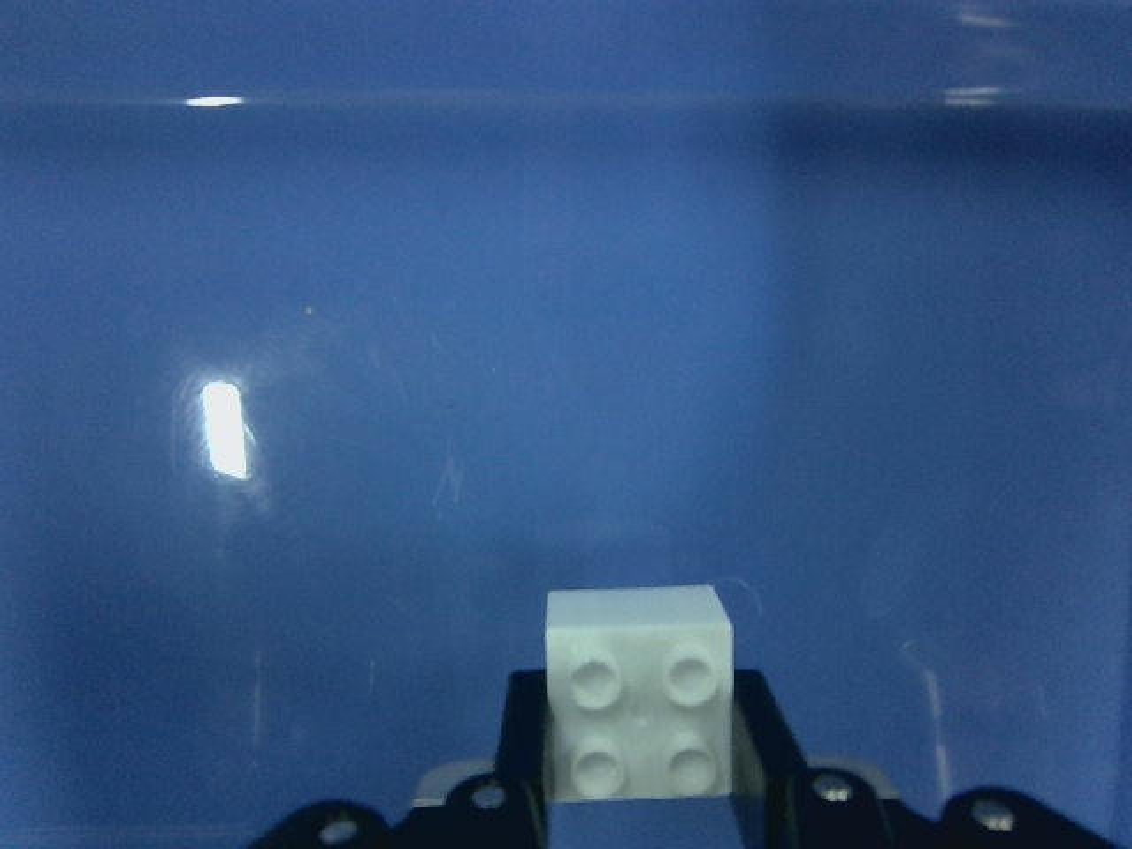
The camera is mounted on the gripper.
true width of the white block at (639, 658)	1.2 inches
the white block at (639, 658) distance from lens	5.6 inches
